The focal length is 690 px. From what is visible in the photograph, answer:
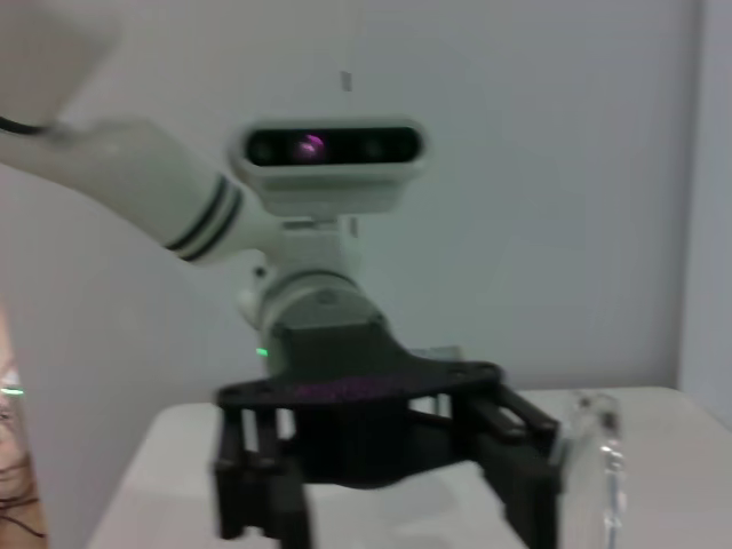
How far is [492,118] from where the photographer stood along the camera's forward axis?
0.724 m

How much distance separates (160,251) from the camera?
2.441ft

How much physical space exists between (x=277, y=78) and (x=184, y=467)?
15.23 inches

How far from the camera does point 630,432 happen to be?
0.710 m

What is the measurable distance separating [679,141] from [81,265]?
2.134 ft

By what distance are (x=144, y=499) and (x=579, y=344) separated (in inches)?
19.36

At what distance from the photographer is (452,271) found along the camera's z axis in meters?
0.769

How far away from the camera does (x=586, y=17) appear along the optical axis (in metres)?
0.702

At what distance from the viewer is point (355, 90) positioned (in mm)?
707

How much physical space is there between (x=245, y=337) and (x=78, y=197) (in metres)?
0.228

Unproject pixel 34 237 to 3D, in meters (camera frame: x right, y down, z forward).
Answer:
(-0.356, -0.041, 0.735)

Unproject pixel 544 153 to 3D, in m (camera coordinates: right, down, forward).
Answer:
(0.182, -0.130, 0.738)

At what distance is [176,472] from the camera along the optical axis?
2.065 feet

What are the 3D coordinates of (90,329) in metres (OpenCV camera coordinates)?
(-0.311, 0.059, 0.767)

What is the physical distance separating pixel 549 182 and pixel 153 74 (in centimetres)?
42.2

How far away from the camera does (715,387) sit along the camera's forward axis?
2.421ft

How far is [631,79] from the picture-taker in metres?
0.722

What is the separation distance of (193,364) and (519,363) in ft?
1.223
